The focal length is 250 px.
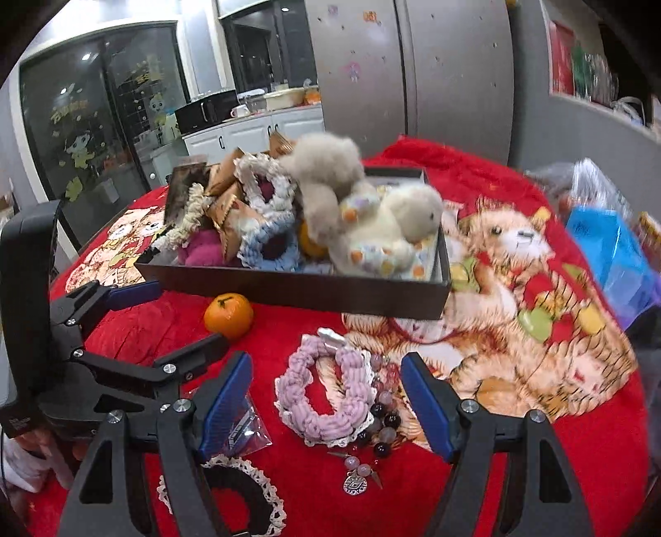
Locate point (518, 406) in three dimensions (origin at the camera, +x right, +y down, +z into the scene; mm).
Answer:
(124, 78, 114)

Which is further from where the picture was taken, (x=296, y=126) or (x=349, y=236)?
(x=296, y=126)

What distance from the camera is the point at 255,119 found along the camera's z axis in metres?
1.432

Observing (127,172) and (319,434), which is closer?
(319,434)

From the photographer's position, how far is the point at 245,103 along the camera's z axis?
1545 mm

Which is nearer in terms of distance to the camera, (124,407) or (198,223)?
(124,407)

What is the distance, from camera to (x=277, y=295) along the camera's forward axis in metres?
0.195

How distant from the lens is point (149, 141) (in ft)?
4.960

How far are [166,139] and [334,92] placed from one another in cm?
177.8

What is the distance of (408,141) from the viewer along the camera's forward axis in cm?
38.6

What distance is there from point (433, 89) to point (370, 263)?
108.1 centimetres

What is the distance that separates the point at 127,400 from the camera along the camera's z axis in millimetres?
81

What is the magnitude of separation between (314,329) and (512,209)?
0.269 meters

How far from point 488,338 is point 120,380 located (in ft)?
0.758

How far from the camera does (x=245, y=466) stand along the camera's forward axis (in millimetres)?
112

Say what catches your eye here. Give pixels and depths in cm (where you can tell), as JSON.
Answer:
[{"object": "bead bracelet", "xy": [381, 416]}, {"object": "lilac scrunchie", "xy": [326, 392], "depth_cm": 14.8}]

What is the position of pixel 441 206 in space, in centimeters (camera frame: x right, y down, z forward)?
(9.4, -6.4, 18.4)

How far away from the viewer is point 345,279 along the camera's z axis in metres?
0.165
